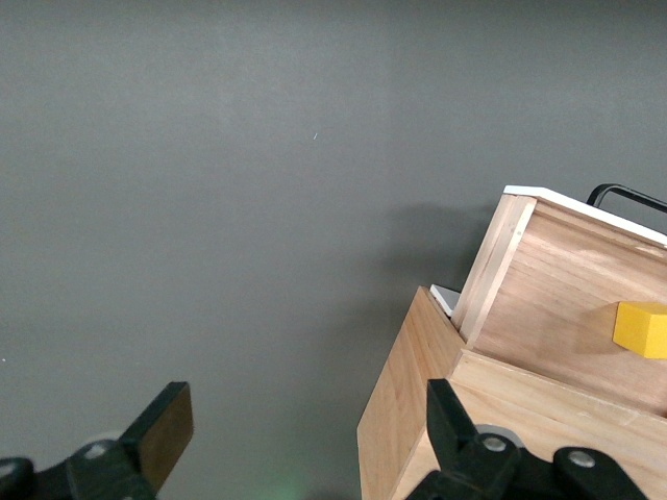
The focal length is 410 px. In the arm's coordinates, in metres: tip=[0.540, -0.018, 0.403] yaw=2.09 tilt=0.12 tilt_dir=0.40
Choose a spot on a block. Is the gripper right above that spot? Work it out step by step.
Block: at (641, 328)
Going straight down, the gripper lands at: (333, 237)
Error right in the picture ≈ 0.338 m
Error up in the picture ≈ -0.084 m
Picture right, in the arm's axes = (cos(yaw), sin(yaw)) = (cos(2.09), sin(2.09)) = (-0.496, 0.868)
Picture up, in the arm's axes = (-sin(yaw), cos(yaw)) = (-0.868, -0.496)
Move = error right × picture right + error up × picture up = 0.338 × (-0.496, 0.868) + (-0.084) × (-0.868, -0.496) = (-0.095, 0.335) m
New position = tip + move = (0.540, -0.018) + (-0.095, 0.335) = (0.445, 0.317) m
Distance to move = √((-0.095)² + 0.335²) = 0.348 m
Lined up (within 0.02 m)? 0.348 ≥ 0.02, so no
